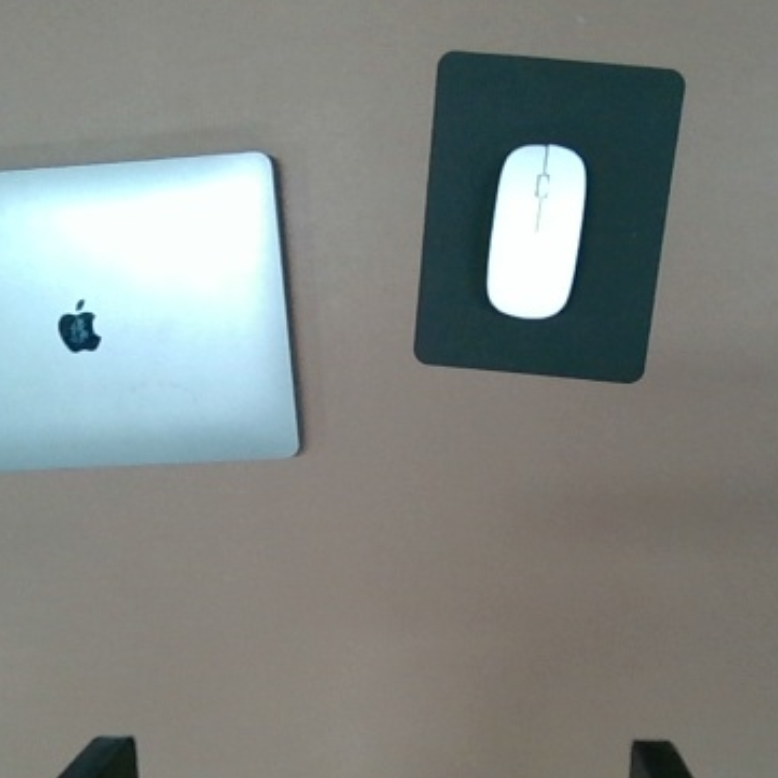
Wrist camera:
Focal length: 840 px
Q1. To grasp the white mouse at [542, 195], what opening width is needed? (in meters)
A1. Around 0.057 m across.

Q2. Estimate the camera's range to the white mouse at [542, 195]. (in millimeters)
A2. Its depth is about 546 mm.

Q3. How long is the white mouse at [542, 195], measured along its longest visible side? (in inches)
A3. close to 4.4 in

